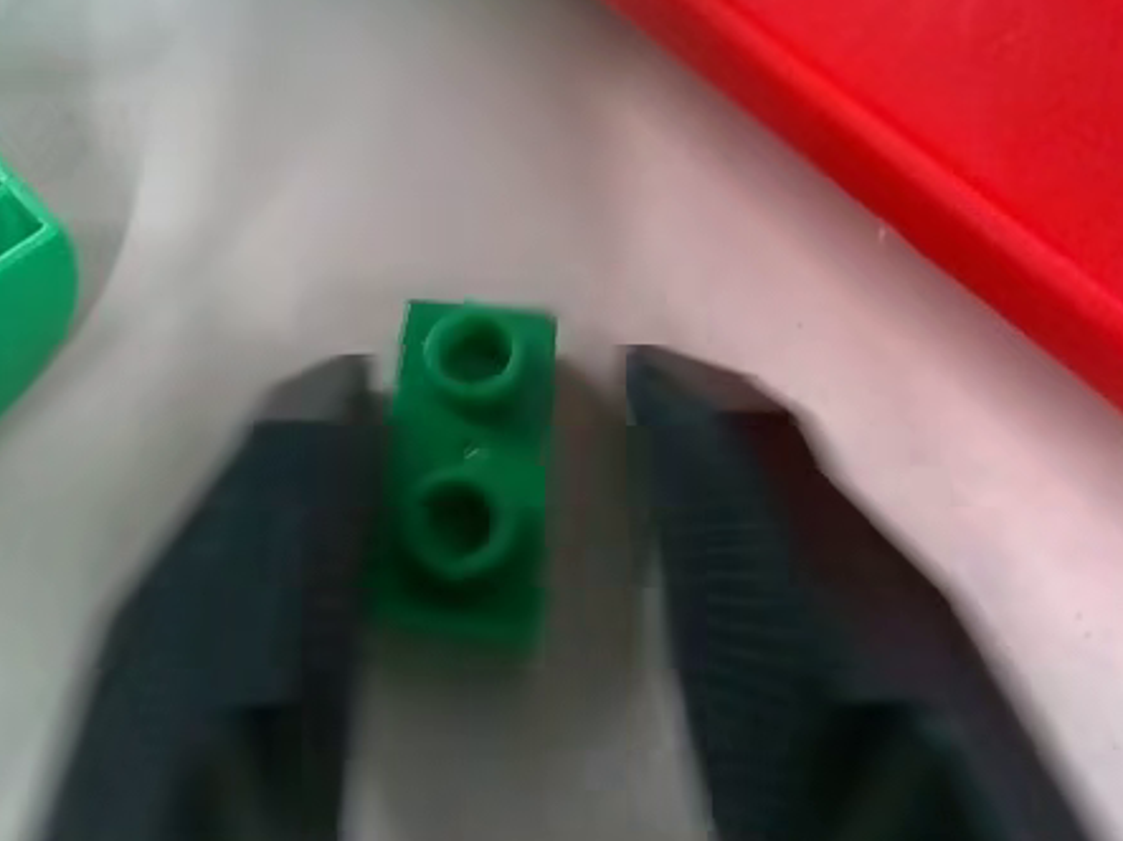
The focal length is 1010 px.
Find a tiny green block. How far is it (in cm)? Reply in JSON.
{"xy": [470, 469], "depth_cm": 9.2}
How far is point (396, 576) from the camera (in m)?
0.090
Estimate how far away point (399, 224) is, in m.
0.116
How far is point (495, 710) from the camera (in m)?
0.089
